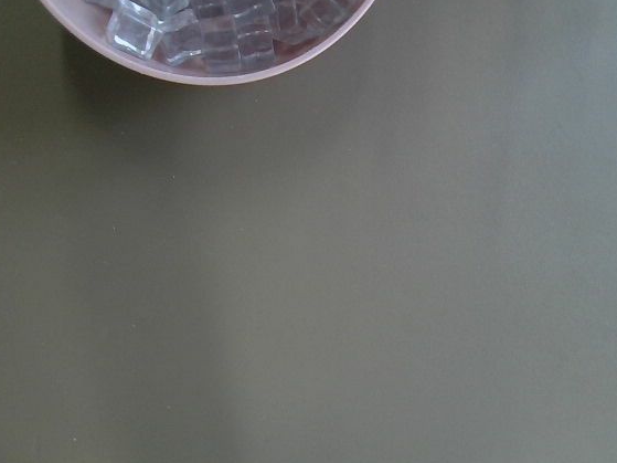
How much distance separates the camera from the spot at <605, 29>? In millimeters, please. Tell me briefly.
The spot at <605, 29> sits 353 mm from the camera.
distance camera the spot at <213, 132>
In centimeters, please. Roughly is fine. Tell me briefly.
From where the picture was taken, the spot at <213, 132> is about 35 cm away.
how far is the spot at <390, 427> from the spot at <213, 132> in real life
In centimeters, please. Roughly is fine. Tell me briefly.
As the crow flies, the spot at <213, 132> to the spot at <390, 427> is 25 cm.
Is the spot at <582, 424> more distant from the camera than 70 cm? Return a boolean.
false
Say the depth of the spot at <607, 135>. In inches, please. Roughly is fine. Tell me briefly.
Measured from the camera, the spot at <607, 135> is 14 in away.
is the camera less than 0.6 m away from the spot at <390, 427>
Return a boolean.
true
